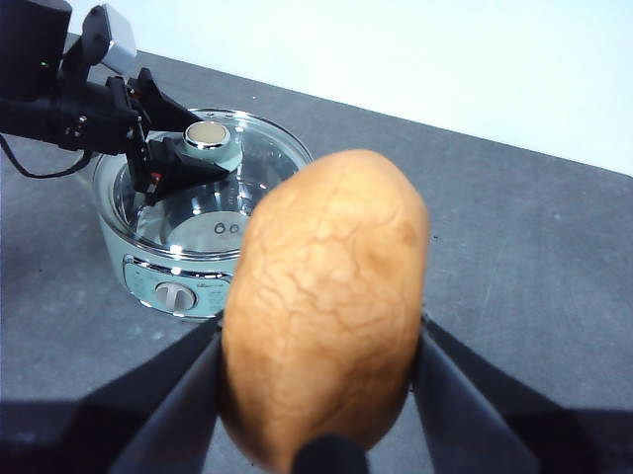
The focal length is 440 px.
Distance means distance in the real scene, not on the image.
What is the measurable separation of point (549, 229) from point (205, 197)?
0.519 m

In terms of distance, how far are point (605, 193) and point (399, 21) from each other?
18.04 inches

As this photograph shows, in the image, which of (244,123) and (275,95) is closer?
(244,123)

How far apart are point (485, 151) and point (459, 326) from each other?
1.266 ft

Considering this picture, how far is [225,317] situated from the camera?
111 mm

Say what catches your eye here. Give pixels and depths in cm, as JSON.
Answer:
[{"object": "pot", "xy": [189, 268], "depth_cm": 42.1}, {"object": "potato", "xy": [326, 307], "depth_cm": 9.4}]

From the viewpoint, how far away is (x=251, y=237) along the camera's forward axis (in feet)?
0.354

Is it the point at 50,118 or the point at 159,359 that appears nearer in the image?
the point at 159,359

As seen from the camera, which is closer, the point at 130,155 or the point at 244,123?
the point at 130,155

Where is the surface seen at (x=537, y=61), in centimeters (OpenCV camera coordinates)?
(34.4, -28.1, 72.4)

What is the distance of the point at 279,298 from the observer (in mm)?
96

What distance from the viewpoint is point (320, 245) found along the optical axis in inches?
3.84

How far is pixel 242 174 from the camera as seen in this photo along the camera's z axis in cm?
58.4

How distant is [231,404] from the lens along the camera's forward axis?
0.102 m

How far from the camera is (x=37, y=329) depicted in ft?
1.619

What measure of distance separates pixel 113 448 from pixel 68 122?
0.376 meters

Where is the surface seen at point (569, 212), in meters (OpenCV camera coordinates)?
(0.395, -0.037, 0.724)

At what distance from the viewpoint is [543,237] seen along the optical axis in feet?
2.230
